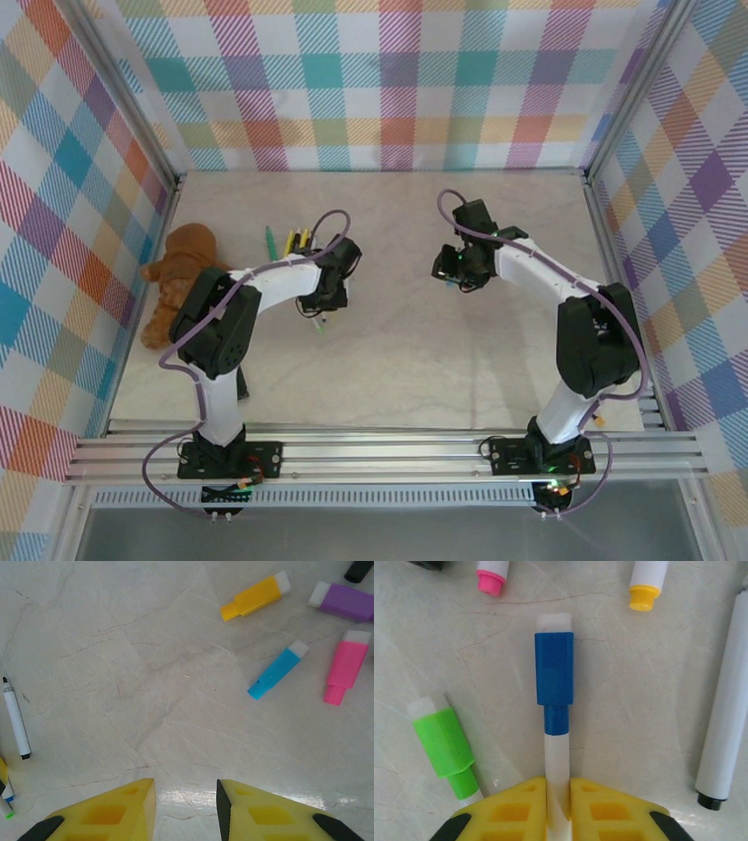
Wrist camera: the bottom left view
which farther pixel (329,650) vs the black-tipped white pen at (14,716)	the black-tipped white pen at (14,716)
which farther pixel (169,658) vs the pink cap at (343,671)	pixel (169,658)
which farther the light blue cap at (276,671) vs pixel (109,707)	pixel (109,707)
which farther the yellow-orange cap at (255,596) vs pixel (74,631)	pixel (74,631)
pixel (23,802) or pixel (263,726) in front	pixel (263,726)
